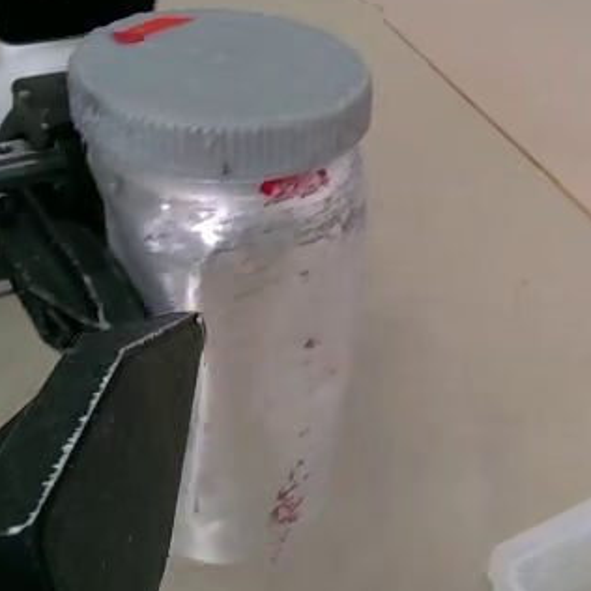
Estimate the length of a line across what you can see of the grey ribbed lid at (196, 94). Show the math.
Actual size ≈ 5.8 cm
Edge pixels: (70, 94), (369, 94)
Size in pixels = 369 - 70 = 299 px
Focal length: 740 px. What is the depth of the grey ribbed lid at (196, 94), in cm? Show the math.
Depth = focal length × actual size / size in pixels = 740 × 5.8 / 299 = 14.4 cm
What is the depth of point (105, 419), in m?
0.069
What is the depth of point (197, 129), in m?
0.127
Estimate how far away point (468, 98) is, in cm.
58.8
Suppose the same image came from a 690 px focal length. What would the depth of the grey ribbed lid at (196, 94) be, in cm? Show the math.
Depth = focal length × actual size / size in pixels = 690 × 5.8 / 299 = 13.4 cm
